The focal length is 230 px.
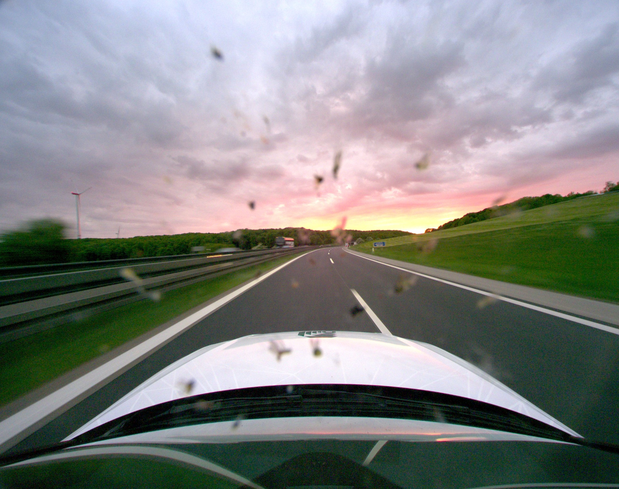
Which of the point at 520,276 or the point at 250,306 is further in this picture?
the point at 520,276

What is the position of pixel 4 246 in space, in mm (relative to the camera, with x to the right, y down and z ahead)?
(-21935, 216, 16427)

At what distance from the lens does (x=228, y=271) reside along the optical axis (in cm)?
952

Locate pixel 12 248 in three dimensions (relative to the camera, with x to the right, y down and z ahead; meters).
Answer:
(-21.34, 0.38, 16.40)

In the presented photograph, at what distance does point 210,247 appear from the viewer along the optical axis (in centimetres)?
4637

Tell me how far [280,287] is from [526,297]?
723cm

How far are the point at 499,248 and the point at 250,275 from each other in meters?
29.1

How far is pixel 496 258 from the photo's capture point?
62.5 ft

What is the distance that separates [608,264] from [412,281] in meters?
11.2

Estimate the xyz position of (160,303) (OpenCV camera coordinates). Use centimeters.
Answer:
(-379, 147, 573)

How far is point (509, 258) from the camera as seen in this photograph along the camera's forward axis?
18.0 m

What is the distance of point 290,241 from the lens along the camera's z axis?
2786 inches

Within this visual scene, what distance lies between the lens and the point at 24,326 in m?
2.92

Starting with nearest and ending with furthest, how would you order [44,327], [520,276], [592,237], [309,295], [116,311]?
[44,327]
[116,311]
[309,295]
[520,276]
[592,237]

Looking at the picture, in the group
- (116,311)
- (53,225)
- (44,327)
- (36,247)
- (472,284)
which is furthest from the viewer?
(53,225)

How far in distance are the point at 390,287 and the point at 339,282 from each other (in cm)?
209

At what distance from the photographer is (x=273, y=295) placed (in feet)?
22.7

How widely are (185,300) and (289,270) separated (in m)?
7.69

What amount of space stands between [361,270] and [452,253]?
17.9 meters

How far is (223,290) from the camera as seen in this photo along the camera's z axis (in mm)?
7704

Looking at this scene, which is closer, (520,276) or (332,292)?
(332,292)

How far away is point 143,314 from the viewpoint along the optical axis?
186 inches
